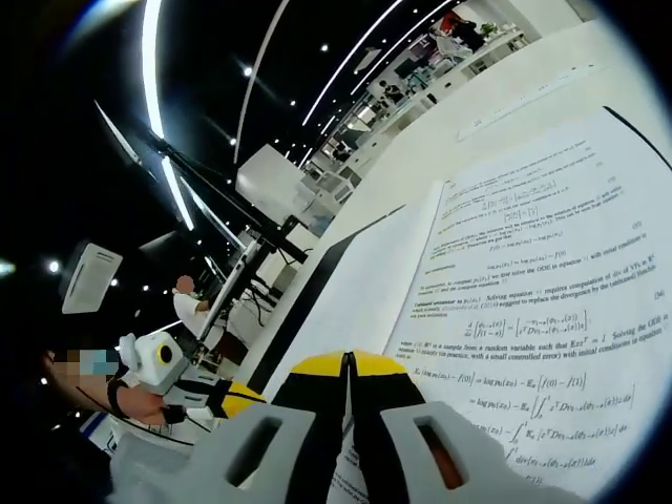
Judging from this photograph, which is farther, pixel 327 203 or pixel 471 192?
pixel 327 203

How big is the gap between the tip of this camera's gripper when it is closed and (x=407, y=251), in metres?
0.10

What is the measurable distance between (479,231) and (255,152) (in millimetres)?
5174

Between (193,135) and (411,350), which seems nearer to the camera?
(411,350)

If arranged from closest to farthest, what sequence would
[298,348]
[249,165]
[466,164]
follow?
[466,164], [298,348], [249,165]

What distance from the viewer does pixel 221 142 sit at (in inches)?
123.02

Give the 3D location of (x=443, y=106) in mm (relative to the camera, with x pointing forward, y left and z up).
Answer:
(540, -319, 482)

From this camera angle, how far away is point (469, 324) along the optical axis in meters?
0.09

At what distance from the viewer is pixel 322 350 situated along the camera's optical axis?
0.19m

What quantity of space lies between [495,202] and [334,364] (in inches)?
5.49

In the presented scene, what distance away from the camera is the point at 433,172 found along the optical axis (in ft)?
0.88

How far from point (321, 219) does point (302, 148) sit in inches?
88.35

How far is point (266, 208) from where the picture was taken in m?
4.38

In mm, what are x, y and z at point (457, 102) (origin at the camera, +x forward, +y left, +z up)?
(435, -306, 418)

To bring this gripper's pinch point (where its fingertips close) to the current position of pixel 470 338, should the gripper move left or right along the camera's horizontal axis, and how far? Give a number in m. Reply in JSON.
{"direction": "right", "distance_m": 0.053}

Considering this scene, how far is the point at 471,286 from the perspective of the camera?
10.1cm

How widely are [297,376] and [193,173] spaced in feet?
2.23

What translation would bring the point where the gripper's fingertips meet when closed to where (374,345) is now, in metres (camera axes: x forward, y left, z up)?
(0.012, -0.016, 0.002)

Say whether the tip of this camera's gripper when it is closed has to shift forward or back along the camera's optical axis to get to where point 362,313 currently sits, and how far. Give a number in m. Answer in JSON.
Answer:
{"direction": "forward", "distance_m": 0.054}

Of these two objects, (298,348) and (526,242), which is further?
(298,348)

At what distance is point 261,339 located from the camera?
0.42 metres

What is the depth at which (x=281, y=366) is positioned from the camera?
0.24 meters

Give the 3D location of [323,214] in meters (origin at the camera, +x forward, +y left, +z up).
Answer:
(4.100, 0.383, 0.783)

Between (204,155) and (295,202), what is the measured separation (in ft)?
6.64

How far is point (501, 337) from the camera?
0.228 feet

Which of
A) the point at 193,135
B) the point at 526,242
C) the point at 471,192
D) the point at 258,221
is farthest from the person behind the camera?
the point at 193,135

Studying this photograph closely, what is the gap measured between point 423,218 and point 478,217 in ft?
0.23
